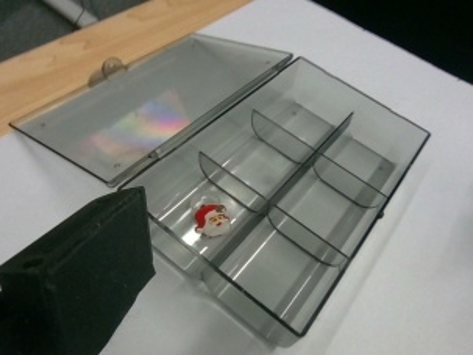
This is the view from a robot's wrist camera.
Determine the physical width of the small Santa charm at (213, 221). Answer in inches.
About 0.8 in.
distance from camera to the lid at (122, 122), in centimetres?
I'd estimate 26.3 cm.
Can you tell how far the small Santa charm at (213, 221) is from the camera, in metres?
Looks like 0.213 m.
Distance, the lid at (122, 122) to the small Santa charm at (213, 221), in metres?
I'd say 0.119 m.
